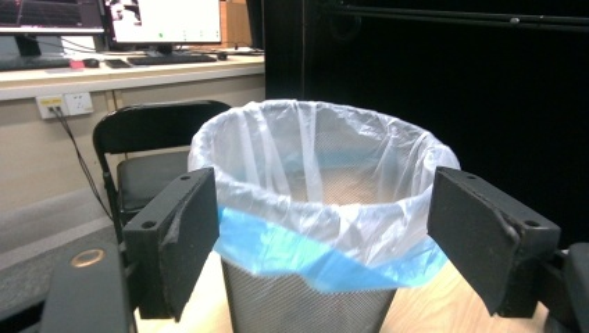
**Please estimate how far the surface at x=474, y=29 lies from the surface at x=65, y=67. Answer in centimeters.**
169.6cm.

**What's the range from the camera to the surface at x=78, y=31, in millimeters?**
1413mm.

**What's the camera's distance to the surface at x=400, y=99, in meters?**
1.390m.

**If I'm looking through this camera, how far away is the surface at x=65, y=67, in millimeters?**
1328mm.

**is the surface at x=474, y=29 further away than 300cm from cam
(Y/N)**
N.

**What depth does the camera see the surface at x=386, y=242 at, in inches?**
7.2in.

